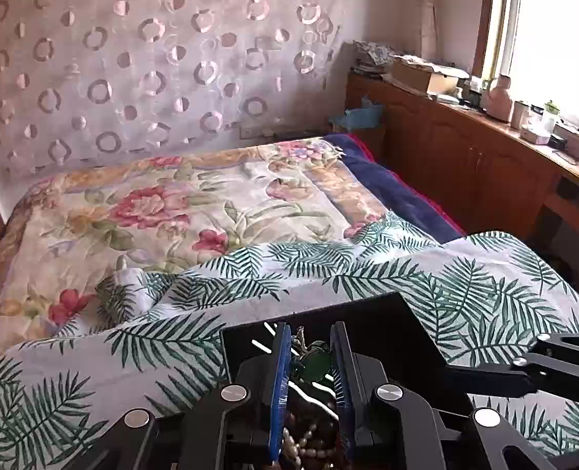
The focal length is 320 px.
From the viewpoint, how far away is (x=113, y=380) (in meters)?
0.20

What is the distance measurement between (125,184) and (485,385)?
1182 millimetres

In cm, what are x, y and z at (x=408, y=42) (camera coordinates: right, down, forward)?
(76.1, -129.5, 172.3)

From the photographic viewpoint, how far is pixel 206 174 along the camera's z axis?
3.669 feet

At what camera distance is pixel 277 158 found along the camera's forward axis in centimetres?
122.8

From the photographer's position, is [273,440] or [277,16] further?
[277,16]

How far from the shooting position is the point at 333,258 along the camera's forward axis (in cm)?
69.8

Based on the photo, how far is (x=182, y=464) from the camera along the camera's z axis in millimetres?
51

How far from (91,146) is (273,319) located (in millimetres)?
1921

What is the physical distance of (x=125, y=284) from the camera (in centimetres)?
55.5

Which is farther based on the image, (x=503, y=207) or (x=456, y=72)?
(x=456, y=72)

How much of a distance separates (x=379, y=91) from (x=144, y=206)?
149.9 centimetres

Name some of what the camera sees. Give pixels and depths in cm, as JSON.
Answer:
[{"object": "green pendant", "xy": [316, 366], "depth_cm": 12.2}]

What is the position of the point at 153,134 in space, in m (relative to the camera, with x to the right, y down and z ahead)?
(-0.825, -0.611, 1.729)

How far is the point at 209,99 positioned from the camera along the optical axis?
1.75m

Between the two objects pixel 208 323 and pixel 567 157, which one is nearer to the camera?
pixel 208 323

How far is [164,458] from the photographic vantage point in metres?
0.06

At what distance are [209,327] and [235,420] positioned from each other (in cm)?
19.3
